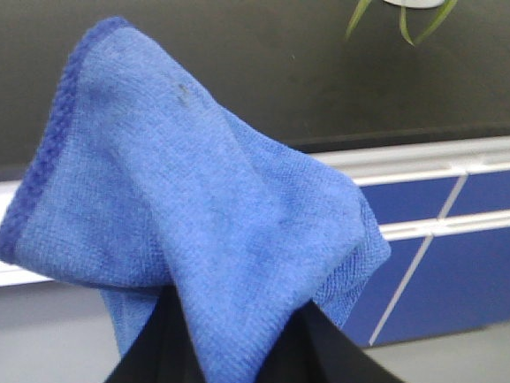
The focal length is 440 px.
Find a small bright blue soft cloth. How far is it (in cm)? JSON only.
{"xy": [204, 212], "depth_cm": 10.2}
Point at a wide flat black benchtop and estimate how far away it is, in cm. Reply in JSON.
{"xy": [240, 80], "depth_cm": 65.6}
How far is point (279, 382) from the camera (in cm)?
8.2
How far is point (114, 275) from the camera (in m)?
0.108
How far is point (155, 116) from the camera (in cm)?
11.0
